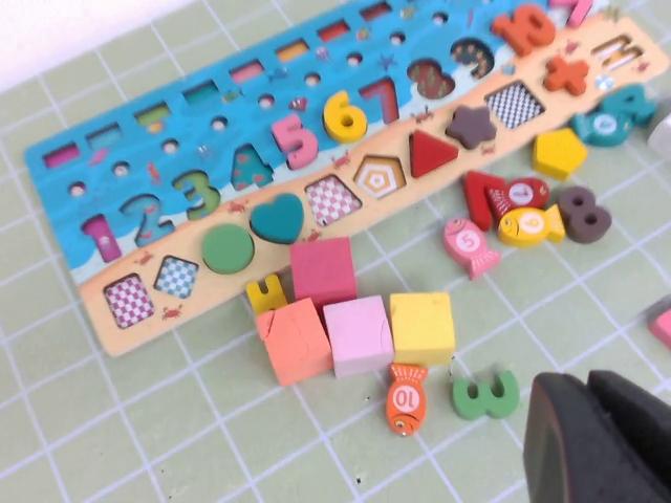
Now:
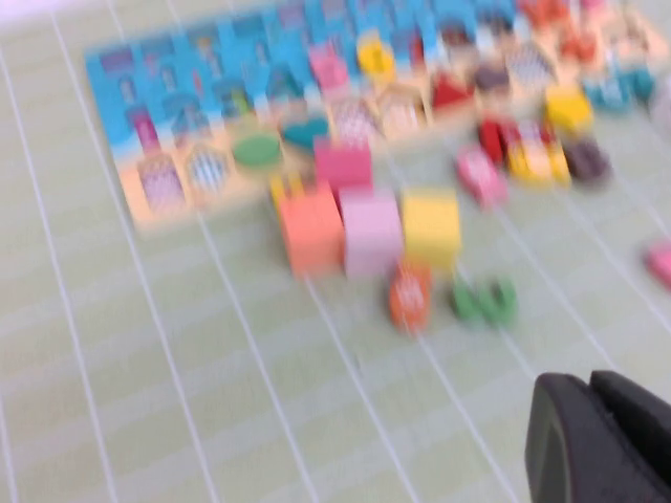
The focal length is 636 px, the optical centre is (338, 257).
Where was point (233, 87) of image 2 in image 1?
[195, 179]
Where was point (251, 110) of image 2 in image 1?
[218, 206]
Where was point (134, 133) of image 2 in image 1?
[96, 252]
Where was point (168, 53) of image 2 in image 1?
[118, 146]
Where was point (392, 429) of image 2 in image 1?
out of view
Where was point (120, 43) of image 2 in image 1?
[61, 138]
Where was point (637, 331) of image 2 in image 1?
hidden
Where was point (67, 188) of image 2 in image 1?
[29, 328]
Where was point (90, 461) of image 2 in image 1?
out of view
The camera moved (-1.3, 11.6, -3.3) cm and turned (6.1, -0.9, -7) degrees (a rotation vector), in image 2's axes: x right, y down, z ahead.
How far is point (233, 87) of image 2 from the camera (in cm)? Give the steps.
Same point in image 1: (195, 179)
Lens distortion: small
With the camera's turn undone = (195, 179) rotated by (-6.1, 0.9, 7) degrees = (213, 231)
Shift in y = 231 - 87 = 144 px
Pixels from centre = 231 - 257 = -26 px
Depth = (focal length * move down - pixels from centre * move ahead) / shift = (636 * 11.6 - (-26) * (-3.3)) / 144 = (7377.6 - 85.8) / 144 = 7291.8 / 144 = 50.6 cm
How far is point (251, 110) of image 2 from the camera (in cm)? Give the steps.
Same point in image 1: (218, 206)
Lens distortion: small
With the camera's turn undone = (218, 206) rotated by (-6.1, 0.9, 7) degrees = (232, 260)
Shift in y = 260 - 110 = 150 px
Pixels from centre = 260 - 257 = 3 px
Depth = (focal length * move down - pixels from centre * move ahead) / shift = (636 * 11.6 - 3 * (-3.3)) / 150 = (7377.6 - (-9.9)) / 150 = 7387.5 / 150 = 49.2 cm
